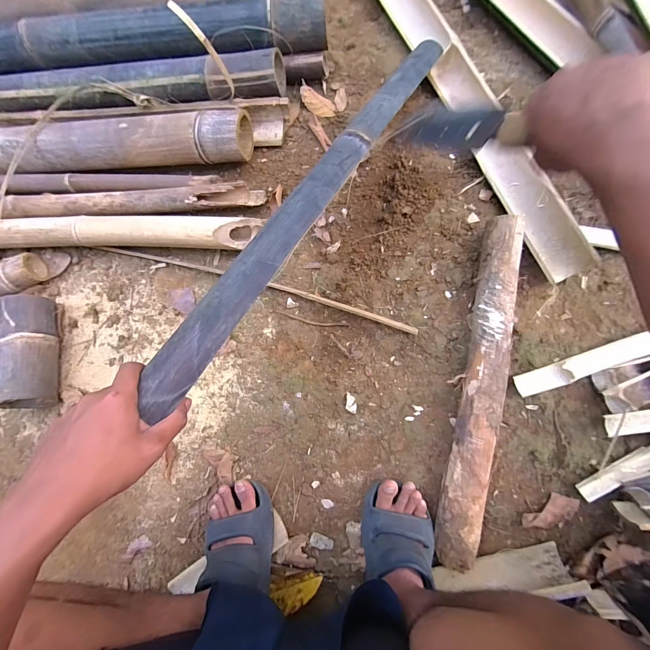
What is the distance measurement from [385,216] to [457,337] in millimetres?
274

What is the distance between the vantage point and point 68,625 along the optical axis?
0.30 meters

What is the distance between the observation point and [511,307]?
53.9 centimetres

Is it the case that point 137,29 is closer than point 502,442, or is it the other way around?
point 502,442

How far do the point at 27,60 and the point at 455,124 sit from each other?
98.2 cm

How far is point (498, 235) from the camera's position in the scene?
0.56 m

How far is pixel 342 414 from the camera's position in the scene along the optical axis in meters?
0.61

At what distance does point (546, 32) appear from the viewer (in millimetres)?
684

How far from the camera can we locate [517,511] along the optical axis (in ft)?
1.87

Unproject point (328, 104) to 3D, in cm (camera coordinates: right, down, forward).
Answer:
(0.8, -50.3, 72.7)

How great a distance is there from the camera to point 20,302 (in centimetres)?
63.3

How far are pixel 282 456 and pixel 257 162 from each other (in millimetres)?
637

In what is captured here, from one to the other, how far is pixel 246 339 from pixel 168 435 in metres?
0.36

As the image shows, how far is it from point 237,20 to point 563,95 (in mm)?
695

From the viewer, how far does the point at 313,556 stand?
57.2cm

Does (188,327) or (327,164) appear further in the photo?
(327,164)

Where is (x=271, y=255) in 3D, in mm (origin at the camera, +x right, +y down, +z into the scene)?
(-65, -85, 388)

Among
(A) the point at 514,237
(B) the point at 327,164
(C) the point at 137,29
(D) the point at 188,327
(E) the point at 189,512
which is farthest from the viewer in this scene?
(C) the point at 137,29

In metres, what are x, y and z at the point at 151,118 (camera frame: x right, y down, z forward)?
(-0.361, -0.428, 0.661)

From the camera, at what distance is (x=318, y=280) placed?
645mm

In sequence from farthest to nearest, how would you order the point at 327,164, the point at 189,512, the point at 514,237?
the point at 189,512, the point at 514,237, the point at 327,164

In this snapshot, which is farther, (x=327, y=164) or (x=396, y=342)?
(x=396, y=342)

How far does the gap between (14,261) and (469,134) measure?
3.013 ft
